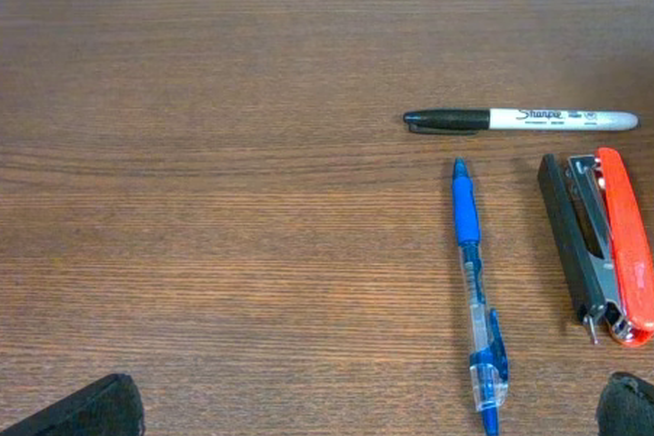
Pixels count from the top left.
**Question:** Check the distance from my fingertips to the blue pen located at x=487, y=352. A rough figure will do. Write numbers in words.
**Answer:** One hundred eighteen millimetres.

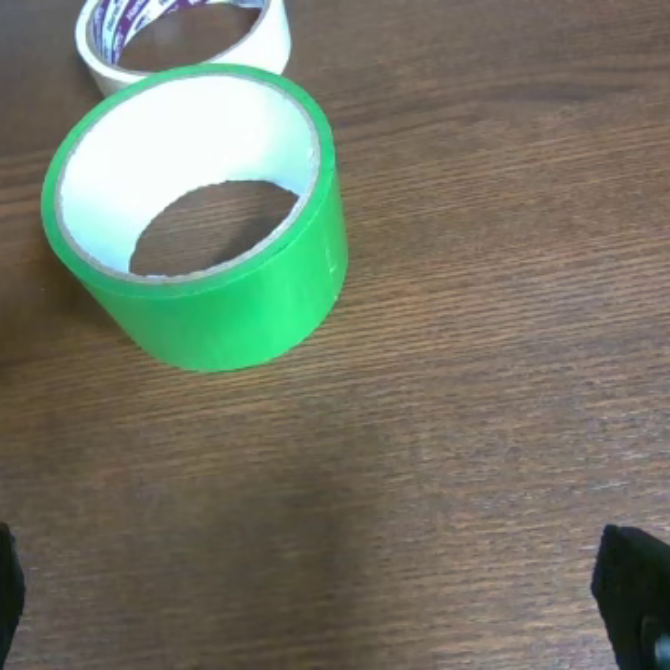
**Question:** Check the distance from my fingertips to the green tape roll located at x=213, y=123. A rough figure will do. Write numbers in words.
**Answer:** One hundred sixty-six millimetres.

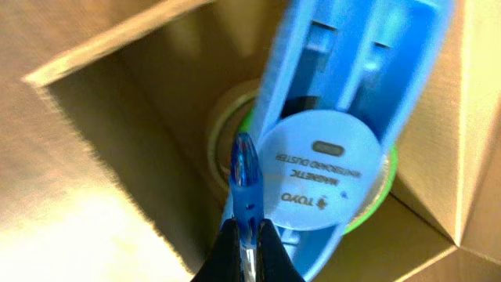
**Question:** Check the distance from my fingertips to the blue case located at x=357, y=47. A rough figure will do. Write numbers in words.
**Answer:** Seventy-eight millimetres.

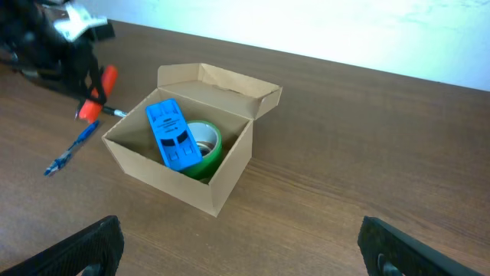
**Question:** Check the distance from my fingertips to the blue case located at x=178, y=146. A rough figure will do. Write numbers in words.
**Answer:** Two hundred ninety-eight millimetres.

